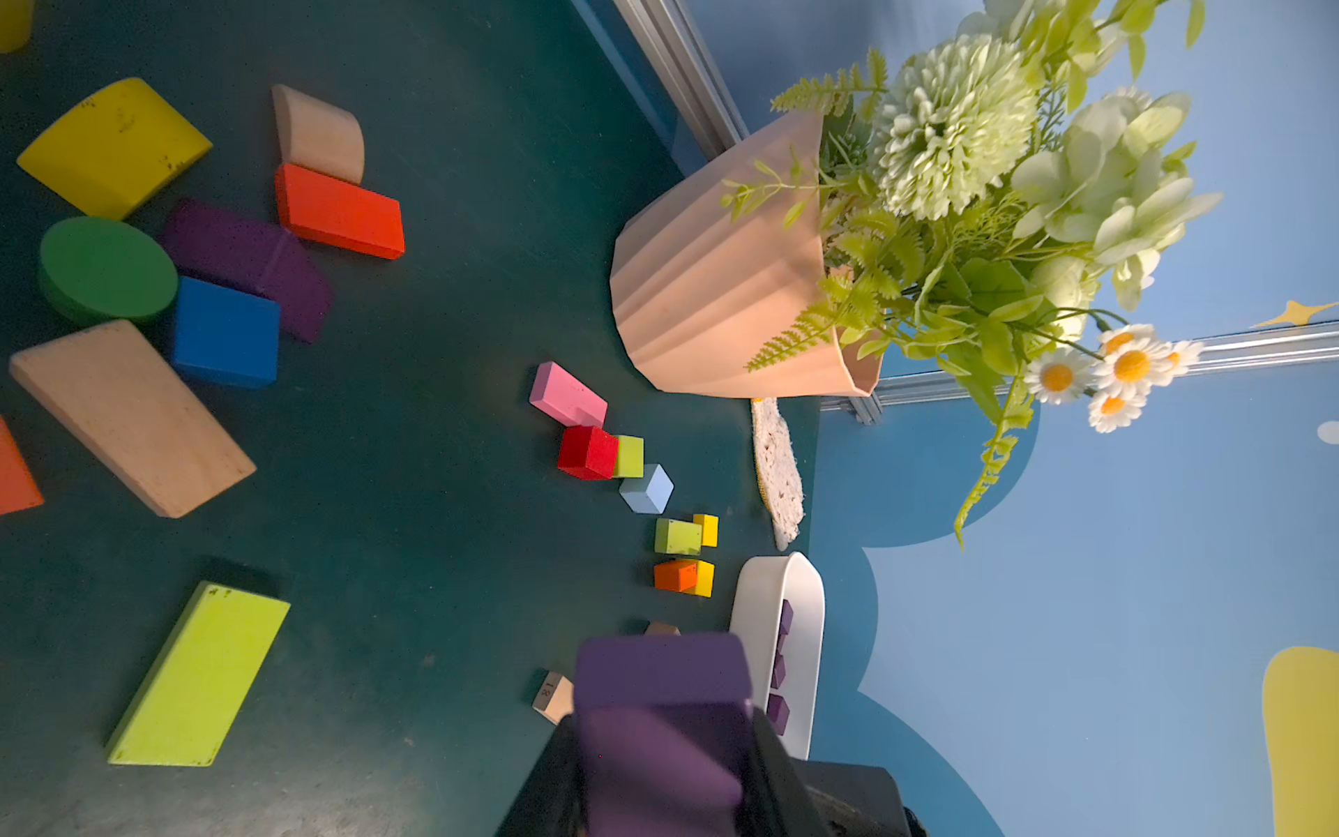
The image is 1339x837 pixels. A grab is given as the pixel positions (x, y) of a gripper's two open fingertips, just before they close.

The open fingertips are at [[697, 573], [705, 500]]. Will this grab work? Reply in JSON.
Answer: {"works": false, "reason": "finger_hits_object"}

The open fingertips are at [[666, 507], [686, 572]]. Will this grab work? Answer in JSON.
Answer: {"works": false, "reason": "finger_hits_object"}

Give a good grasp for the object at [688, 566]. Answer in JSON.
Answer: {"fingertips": [[673, 602], [681, 546]]}

